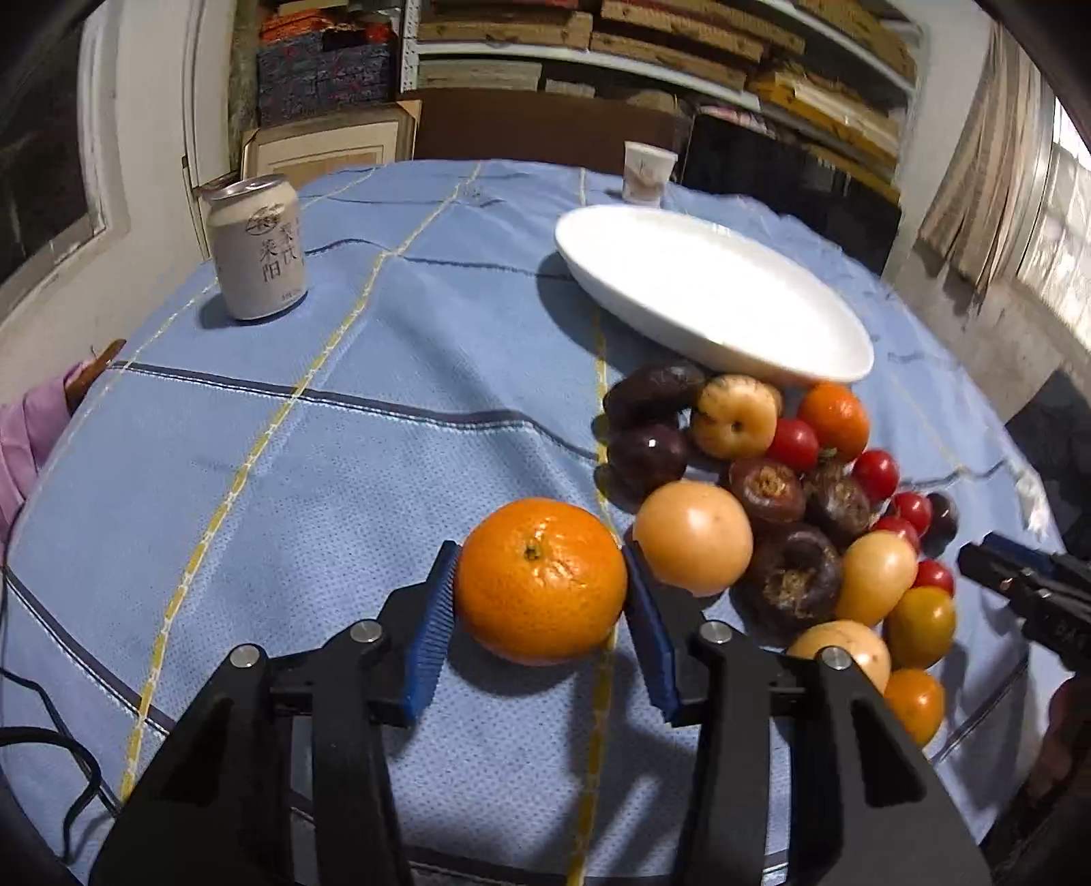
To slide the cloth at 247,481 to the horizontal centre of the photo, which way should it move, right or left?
Right

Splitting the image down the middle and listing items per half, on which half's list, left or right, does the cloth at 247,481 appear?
Left

